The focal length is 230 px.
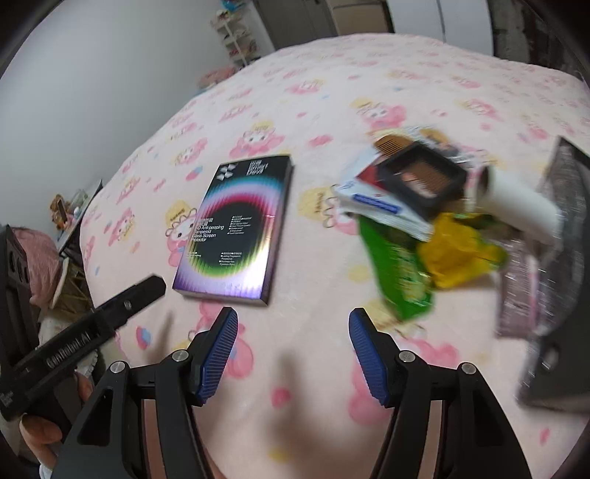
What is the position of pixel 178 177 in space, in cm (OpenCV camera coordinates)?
(-20.1, -13.2, 35.2)

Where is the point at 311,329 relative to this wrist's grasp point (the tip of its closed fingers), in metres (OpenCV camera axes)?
(0.014, 0.025, 0.046)

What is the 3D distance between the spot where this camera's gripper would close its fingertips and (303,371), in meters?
0.064

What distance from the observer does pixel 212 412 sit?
0.160 m

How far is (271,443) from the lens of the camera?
5.27 inches

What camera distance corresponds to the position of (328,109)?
32.9 cm

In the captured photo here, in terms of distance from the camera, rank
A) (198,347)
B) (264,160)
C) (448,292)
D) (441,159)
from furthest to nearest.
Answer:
(264,160)
(441,159)
(448,292)
(198,347)

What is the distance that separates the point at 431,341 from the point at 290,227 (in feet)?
0.554

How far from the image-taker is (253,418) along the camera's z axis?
14.9cm

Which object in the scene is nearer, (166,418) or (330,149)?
(166,418)

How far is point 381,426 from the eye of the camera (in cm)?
11.7

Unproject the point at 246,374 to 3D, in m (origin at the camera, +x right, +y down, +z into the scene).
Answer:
(-0.038, 0.103, 0.169)

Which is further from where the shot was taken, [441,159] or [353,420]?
[441,159]

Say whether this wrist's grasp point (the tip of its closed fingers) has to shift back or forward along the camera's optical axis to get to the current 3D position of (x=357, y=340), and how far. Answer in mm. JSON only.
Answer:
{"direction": "back", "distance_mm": 27}

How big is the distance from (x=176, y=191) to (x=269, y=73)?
1.961 feet

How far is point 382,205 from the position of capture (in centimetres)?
18.4

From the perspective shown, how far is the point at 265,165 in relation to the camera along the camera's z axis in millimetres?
265

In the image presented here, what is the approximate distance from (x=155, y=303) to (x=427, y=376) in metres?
0.274

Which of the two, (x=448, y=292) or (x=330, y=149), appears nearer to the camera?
(x=448, y=292)

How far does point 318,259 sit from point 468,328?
14.6 cm

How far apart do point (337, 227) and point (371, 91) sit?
0.317m

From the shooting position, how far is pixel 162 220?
0.300 metres

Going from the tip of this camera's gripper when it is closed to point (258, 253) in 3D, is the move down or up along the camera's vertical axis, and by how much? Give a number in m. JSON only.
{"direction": "up", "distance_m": 0.035}

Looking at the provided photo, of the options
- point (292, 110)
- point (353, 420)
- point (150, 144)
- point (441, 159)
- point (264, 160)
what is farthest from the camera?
point (150, 144)

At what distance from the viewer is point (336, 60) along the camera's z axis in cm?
50.1

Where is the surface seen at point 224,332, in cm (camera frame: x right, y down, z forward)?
(-3.1, 3.7, 9.7)

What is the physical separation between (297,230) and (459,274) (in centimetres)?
15.7
